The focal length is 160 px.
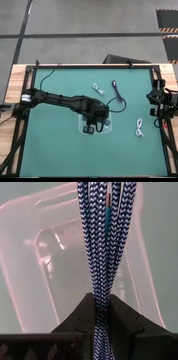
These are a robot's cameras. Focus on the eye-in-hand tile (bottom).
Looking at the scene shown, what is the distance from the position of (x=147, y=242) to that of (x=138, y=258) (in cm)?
2.2

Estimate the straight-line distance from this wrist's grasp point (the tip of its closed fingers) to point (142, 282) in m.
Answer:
0.11

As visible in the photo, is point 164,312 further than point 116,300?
Yes

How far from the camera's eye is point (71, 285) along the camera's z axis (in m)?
0.20

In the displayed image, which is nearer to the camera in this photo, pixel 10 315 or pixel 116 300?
pixel 116 300

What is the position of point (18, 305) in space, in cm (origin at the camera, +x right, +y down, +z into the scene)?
(-9.2, 4.5, 20.6)

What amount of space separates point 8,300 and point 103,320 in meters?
0.16

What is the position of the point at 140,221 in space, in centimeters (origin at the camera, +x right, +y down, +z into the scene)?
(6.0, -5.7, 18.7)

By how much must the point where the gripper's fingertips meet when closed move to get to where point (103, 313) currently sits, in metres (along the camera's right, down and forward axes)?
(0.000, 0.004, -0.020)

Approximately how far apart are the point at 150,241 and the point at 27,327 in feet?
0.63

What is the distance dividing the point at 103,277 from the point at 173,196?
15.6 centimetres

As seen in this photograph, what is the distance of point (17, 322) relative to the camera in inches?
8.22

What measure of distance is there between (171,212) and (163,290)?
93 millimetres

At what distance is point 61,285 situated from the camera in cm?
20.4

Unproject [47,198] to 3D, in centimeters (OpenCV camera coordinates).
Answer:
(-4.9, -8.5, 18.7)

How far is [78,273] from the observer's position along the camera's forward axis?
0.20 meters

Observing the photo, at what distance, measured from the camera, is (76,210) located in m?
0.19

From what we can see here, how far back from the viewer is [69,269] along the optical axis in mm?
201

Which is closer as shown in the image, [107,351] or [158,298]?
[107,351]

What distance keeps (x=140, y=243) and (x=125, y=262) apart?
0.03 meters

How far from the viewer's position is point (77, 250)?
7.77 inches

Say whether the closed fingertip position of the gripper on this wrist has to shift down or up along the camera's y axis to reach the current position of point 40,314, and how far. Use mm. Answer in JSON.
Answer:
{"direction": "down", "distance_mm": 37}

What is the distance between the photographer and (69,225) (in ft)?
0.63

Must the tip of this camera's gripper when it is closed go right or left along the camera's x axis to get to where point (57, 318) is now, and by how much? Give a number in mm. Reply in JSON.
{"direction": "left", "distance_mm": 50}

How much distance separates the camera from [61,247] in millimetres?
198
